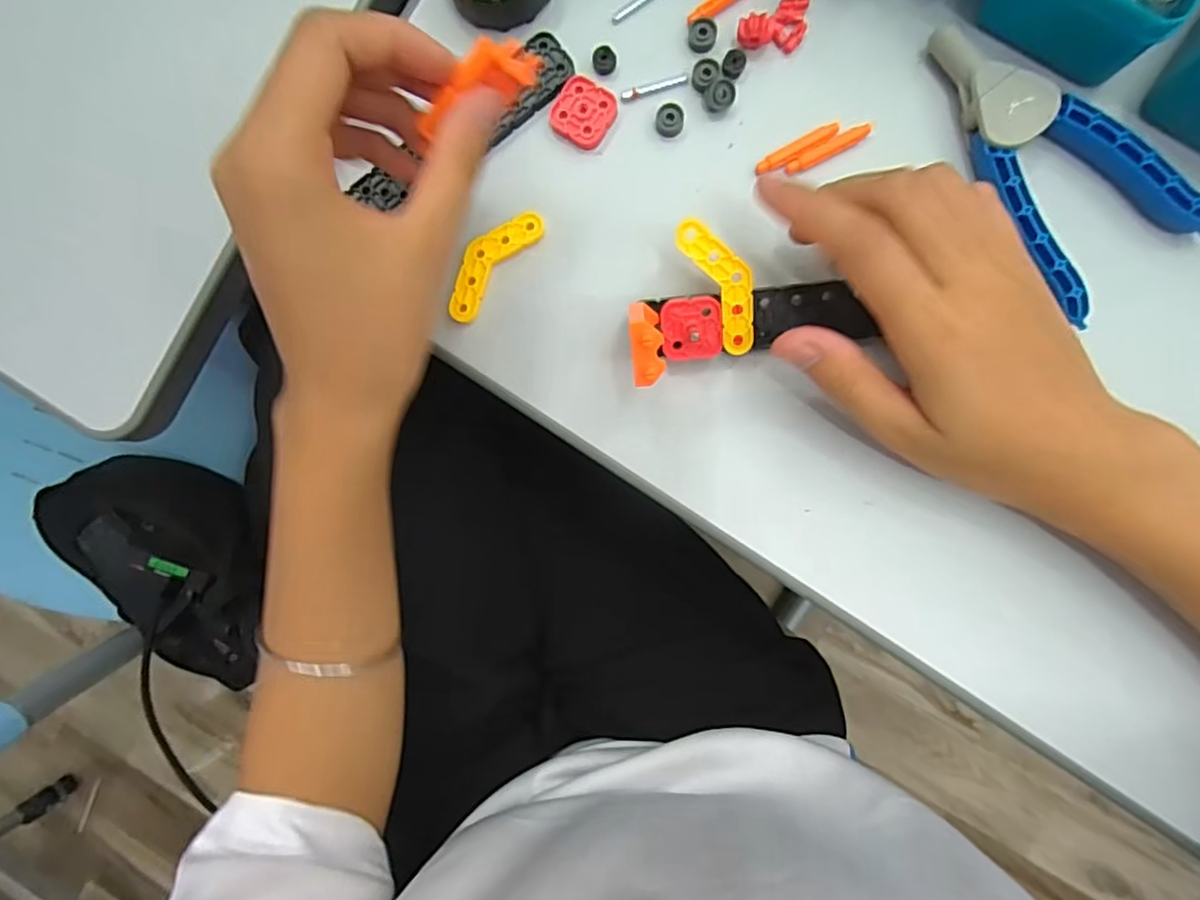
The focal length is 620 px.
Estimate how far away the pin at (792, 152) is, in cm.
26.9
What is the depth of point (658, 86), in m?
0.27
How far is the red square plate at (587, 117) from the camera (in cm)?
27.5
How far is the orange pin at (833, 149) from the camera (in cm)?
26.7
